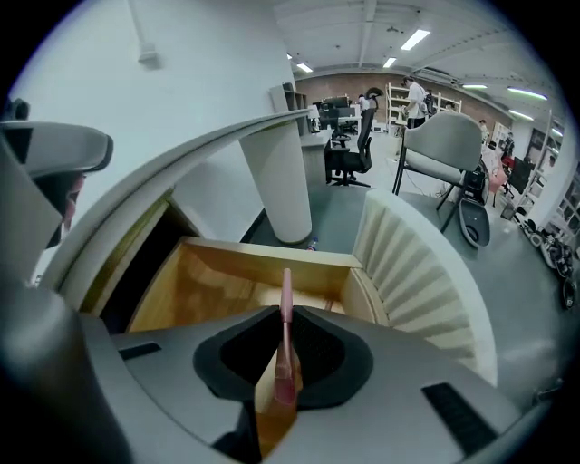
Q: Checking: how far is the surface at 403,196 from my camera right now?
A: around 108.2 cm
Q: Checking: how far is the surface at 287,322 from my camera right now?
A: around 10.2 cm
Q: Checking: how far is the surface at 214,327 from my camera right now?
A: around 6.4 cm
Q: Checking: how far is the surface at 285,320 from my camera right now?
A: around 10.2 cm
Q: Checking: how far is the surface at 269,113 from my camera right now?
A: around 101.9 cm
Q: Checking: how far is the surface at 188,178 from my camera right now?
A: around 53.6 cm
